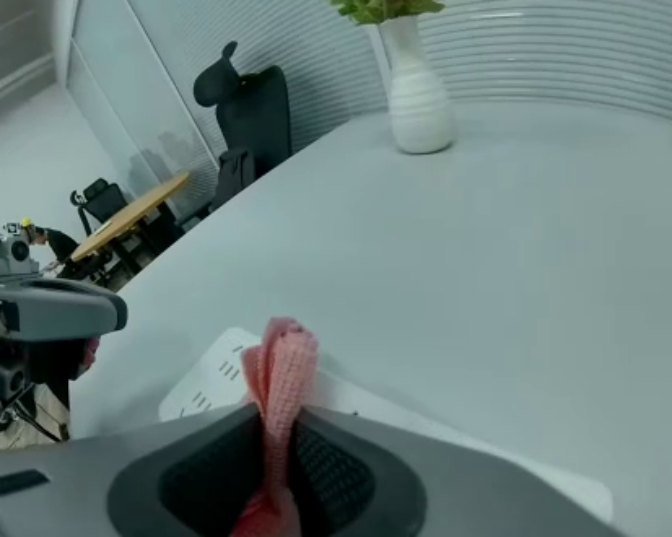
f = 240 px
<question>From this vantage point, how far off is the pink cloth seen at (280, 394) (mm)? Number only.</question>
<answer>88</answer>
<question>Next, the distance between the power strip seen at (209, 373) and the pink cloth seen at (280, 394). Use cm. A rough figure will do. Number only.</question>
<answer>9</answer>
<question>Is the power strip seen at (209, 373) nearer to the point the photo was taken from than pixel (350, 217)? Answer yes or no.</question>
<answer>yes</answer>
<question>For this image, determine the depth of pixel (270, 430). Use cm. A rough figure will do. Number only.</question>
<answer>9</answer>
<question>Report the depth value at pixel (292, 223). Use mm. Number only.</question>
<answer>336</answer>
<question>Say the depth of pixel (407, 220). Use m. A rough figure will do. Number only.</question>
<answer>0.27</answer>
